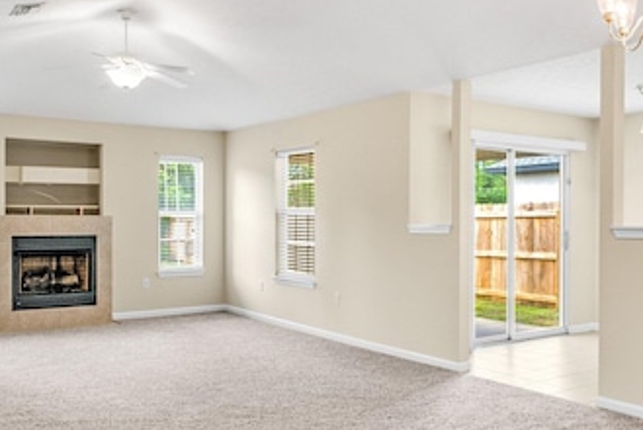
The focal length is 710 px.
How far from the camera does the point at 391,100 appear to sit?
21.6 ft

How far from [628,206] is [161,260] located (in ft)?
18.9

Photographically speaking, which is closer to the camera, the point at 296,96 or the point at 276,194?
the point at 296,96

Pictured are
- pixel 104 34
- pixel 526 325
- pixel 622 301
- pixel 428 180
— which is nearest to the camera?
pixel 622 301

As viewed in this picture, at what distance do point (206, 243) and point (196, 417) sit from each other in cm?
508

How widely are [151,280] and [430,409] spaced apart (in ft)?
17.5

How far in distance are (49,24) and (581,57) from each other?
3813mm

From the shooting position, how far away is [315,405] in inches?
191

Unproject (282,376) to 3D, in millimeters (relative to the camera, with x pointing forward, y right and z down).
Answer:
(5760, -300, 1288)

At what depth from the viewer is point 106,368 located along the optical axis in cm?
618

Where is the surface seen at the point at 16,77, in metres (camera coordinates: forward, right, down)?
(6.59, -2.68, -1.22)

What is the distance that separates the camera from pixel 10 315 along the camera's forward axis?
833cm

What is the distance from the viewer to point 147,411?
480 centimetres

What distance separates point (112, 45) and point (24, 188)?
12.2ft

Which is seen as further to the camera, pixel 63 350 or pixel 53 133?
pixel 53 133

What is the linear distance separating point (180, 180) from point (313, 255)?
8.49 feet

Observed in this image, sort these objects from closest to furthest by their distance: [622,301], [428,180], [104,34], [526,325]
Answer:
[622,301], [104,34], [428,180], [526,325]

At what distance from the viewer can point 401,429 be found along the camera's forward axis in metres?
4.27

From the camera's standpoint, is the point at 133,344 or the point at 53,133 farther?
the point at 53,133

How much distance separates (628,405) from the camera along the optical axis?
450 centimetres

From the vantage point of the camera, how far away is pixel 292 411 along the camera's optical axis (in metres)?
4.72

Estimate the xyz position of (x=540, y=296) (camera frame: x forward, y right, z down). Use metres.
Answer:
(7.81, 2.46, 0.91)

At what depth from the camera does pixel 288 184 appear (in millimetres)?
8376
